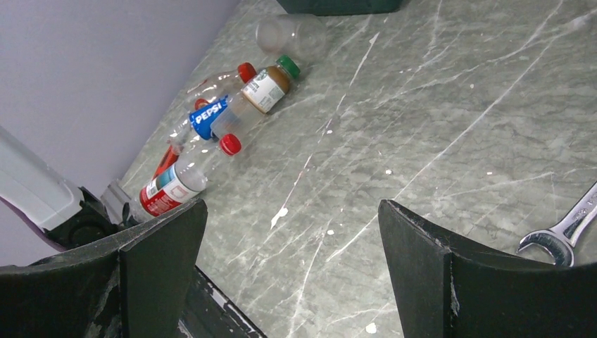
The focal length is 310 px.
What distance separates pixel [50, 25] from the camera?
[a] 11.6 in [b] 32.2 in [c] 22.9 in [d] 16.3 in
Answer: c
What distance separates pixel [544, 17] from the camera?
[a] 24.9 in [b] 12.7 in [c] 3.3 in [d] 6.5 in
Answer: b
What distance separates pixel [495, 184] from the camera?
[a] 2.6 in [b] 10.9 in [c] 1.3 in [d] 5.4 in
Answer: b
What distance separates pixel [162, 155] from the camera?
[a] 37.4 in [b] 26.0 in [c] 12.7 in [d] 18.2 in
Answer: b
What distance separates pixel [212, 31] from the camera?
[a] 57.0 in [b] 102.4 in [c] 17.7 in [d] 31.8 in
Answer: d
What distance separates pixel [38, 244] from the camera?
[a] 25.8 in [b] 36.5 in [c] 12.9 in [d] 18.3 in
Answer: a
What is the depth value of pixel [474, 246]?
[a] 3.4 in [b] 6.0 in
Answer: a
